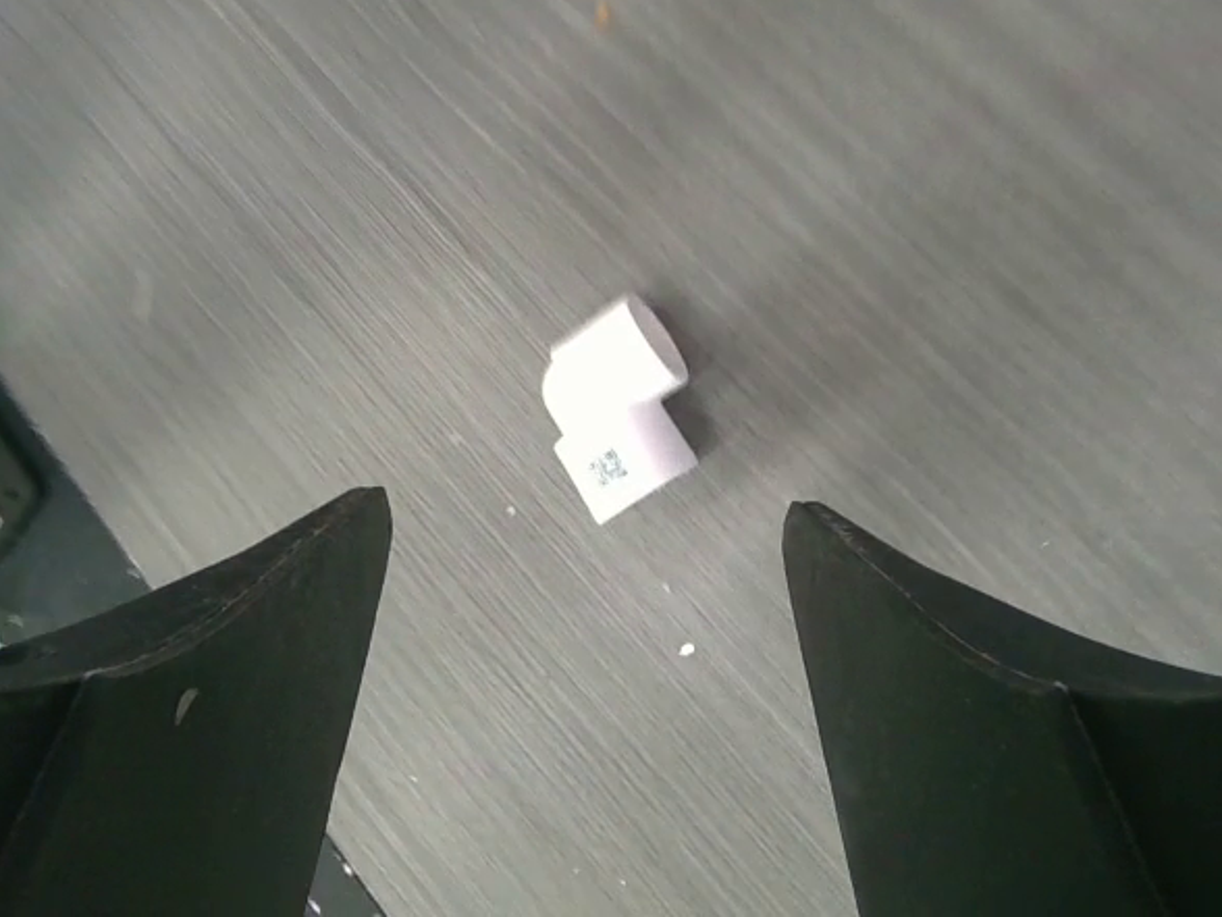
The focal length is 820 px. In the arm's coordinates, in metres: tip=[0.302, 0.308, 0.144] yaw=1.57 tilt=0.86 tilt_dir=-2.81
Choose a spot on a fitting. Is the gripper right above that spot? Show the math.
Fitting: pixel (620, 408)
Going straight down, the gripper lands at: (726, 446)
Offset right in the image ≈ -0.026 m
Offset up in the image ≈ 0.013 m
Image right, in the arm's axes = (cos(yaw), sin(yaw)) = (cos(1.57), sin(1.57)) = (0.001, 1.000)
Image up, in the arm's axes = (-sin(yaw), cos(yaw)) = (-1.000, 0.001)
Move = offset right · image right + offset up · image up = -0.026 · (0.001, 1.000) + 0.013 · (-1.000, 0.001) = (-0.013, -0.026) m
New position = tip + move = (0.302, 0.308) + (-0.013, -0.026) = (0.289, 0.282) m
Distance to move = √((-0.013)² + (-0.026)²) = 0.029 m
Lined up (within 0.02 m)? 0.029 ≥ 0.02, so no
